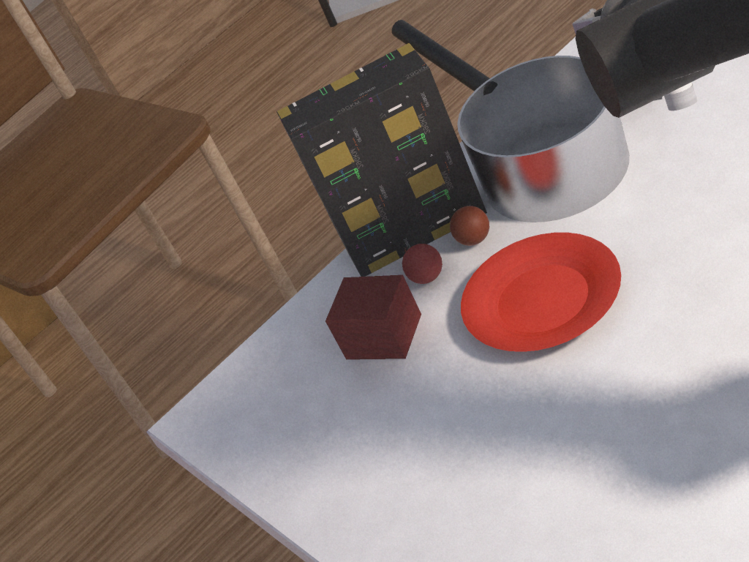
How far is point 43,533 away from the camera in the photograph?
2.295 metres

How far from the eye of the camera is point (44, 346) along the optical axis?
2.695 metres

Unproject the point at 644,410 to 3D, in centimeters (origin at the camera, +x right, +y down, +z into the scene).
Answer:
(24.2, 11.5, 114.7)

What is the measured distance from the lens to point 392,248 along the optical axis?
1.407 metres

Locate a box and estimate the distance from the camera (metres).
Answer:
[382, 158], 1.337 metres

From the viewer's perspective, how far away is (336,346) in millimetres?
1353

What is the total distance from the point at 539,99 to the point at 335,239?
117.8 cm

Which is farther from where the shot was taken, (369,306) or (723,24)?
(369,306)

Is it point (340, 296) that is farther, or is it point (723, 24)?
point (340, 296)

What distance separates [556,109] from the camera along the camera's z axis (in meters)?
1.469

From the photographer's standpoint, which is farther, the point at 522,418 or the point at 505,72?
the point at 505,72

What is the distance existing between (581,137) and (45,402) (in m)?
1.570

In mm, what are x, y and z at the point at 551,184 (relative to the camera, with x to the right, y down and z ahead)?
(184, -100, 1338)

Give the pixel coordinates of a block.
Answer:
(374,317)

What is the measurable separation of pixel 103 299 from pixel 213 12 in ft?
3.254

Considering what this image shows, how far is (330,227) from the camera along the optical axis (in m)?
2.639

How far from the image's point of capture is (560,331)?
4.064 ft

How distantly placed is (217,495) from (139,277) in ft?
2.302

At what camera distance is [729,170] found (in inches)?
52.40
